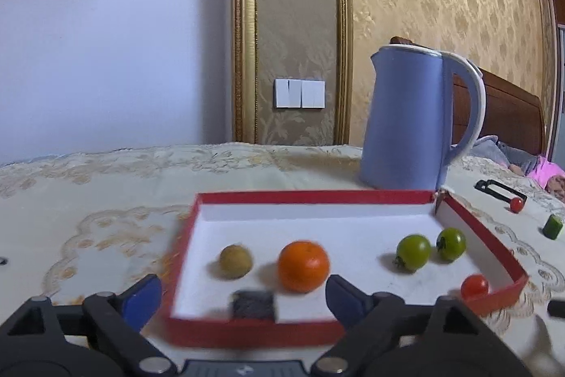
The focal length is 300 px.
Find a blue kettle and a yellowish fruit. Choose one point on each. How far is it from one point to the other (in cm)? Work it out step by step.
Blue kettle: at (409, 151), depth ≈ 38.3 cm
Yellowish fruit: at (236, 260), depth ≈ 24.1 cm
Offset in the image plane ≈ 27.3 cm
Depth offset = 38.3 - 24.1 = 14.2 cm
Straight-line distance = √(offset in the image plane² + depth offset²) = √(27.3² + 14.2²) = 30.8 cm
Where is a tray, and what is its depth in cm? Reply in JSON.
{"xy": [359, 228], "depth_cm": 31.8}
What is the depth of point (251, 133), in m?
0.869
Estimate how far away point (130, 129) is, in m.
0.862
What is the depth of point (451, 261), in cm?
25.8
